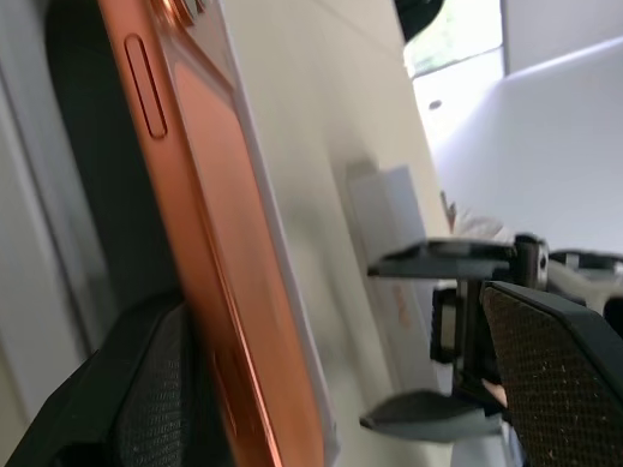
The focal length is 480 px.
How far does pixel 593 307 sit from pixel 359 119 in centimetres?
25.1

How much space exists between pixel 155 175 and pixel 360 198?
267mm

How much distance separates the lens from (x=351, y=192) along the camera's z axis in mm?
332

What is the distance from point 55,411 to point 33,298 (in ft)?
0.135

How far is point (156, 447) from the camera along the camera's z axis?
68 millimetres

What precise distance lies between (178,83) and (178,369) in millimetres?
51

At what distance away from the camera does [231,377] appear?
88 millimetres

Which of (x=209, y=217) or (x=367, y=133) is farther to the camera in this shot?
(x=367, y=133)

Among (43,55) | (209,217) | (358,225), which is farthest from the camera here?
(358,225)

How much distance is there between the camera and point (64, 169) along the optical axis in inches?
4.06

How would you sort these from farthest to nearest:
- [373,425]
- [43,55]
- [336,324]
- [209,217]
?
[336,324] > [373,425] > [43,55] > [209,217]

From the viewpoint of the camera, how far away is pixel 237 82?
16.1cm

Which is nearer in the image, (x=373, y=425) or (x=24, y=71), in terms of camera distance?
(x=24, y=71)

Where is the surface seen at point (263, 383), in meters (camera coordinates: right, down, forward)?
(-0.009, 0.029, 0.090)

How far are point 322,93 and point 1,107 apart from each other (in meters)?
0.249

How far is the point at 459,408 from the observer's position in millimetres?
204

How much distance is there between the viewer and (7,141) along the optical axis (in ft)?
0.315

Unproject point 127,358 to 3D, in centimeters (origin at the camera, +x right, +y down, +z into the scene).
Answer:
(-2.7, 1.8, 6.8)

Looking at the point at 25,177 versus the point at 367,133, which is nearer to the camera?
the point at 25,177

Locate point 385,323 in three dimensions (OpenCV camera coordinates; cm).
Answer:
(5.3, 6.5, 33.6)

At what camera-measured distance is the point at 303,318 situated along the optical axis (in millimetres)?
191

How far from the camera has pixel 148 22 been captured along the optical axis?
83 mm

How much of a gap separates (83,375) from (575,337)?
0.236 feet
